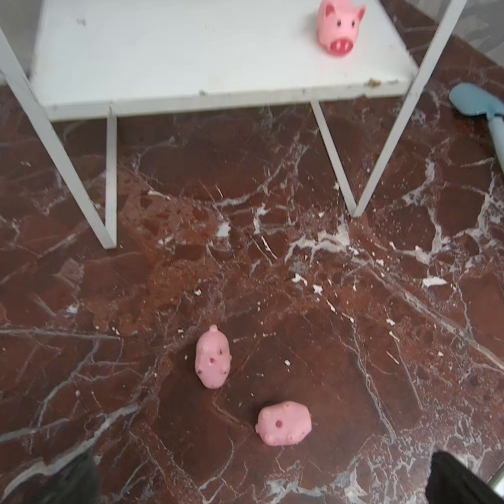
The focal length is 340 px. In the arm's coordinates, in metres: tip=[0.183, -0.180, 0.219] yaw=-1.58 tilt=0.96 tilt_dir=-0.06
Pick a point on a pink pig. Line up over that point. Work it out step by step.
Pink pig: at (212, 356)
Going straight down, the gripper lands at: (240, 476)
Offset right in the image ≈ -0.028 m
Offset up in the image ≈ 0.087 m
Image right, in the arm's axes = (cos(yaw), sin(yaw)) = (cos(-1.58), sin(-1.58)) = (-0.009, -1.000)
Image up, in the arm's axes = (-sin(yaw), cos(yaw)) = (1.000, -0.009)
Move = offset right · image right + offset up · image up = -0.028 · (-0.009, -1.000) + 0.087 · (1.000, -0.009) = (0.087, 0.027) m
Goal = tip + move = (0.183, -0.180) + (0.087, 0.027) = (0.270, -0.153) m
Distance to move = √(0.087² + 0.027²) = 0.091 m
Lined up before the move (within 0.02 m)? 0.091 ≥ 0.02, so no
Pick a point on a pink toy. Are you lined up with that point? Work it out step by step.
Pink toy: at (340, 19)
Going straight down, the gripper lands at: (240, 476)
Offset right in the image ≈ 0.063 m
Offset up in the image ≈ 0.283 m
Image right, in the arm's axes = (cos(yaw), sin(yaw)) = (cos(-1.58), sin(-1.58)) = (-0.009, -1.000)
Image up, in the arm's axes = (-sin(yaw), cos(yaw)) = (1.000, -0.009)
Move = offset right · image right + offset up · image up = 0.063 · (-0.009, -1.000) + 0.283 · (1.000, -0.009) = (0.282, -0.066) m
Goal = tip + move = (0.183, -0.180) + (0.282, -0.066) = (0.465, -0.246) m
Distance to move = √(0.282² + (-0.066)²) = 0.290 m
Lined up (within 0.02 m)? 0.290 ≥ 0.02, so no
